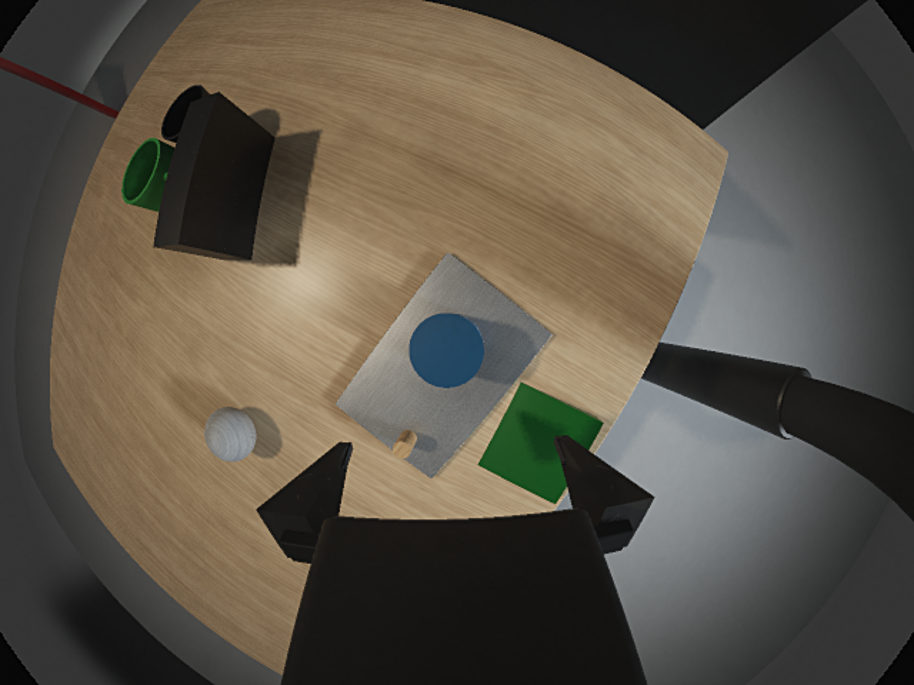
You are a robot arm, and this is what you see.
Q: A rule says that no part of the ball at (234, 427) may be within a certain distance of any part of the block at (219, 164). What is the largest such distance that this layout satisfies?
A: 14.9 centimetres
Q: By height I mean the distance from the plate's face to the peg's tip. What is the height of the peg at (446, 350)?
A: 6.7 centimetres
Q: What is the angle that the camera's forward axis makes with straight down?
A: 6°
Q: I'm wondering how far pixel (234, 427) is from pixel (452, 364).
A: 22.4 centimetres
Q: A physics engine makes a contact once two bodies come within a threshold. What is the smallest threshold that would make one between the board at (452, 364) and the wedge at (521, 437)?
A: 0.6 centimetres
